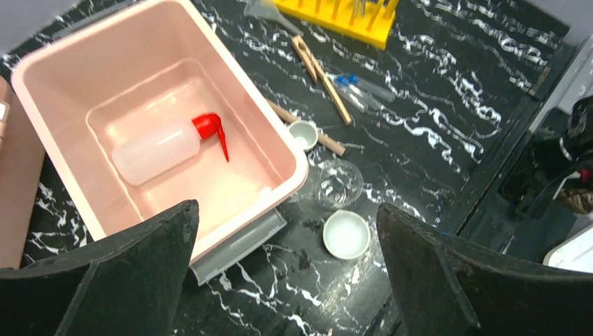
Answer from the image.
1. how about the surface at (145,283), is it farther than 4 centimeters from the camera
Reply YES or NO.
YES
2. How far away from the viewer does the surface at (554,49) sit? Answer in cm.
about 55.3 centimeters
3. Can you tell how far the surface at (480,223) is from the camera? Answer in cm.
about 45.3 centimeters
